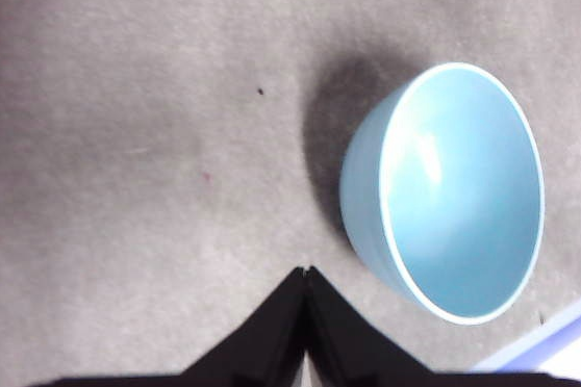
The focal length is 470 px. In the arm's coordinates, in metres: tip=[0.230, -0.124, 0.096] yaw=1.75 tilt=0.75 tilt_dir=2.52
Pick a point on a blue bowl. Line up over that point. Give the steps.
Blue bowl: at (444, 186)
Spot straight below the gripper: (186, 282)
Offset right in the image ≈ 0.155 m
Offset up in the image ≈ 0.051 m
Image right, in the arm's axes = (cos(yaw), sin(yaw)) = (cos(1.75), sin(1.75)) = (-0.178, 0.984)
Image up, in the arm's axes = (-sin(yaw), cos(yaw)) = (-0.984, -0.178)
Move = offset right * image right + offset up * image up = 0.155 * (-0.178, 0.984) + 0.051 * (-0.984, -0.178) = (-0.078, 0.143) m
Goal = tip + move = (0.230, -0.124) + (-0.078, 0.143) = (0.152, 0.019) m
Length of the move = sqrt((-0.078)^2 + 0.143^2) = 0.163 m
Lined up before moving (within 0.02 m)? 0.163 >= 0.02, so no
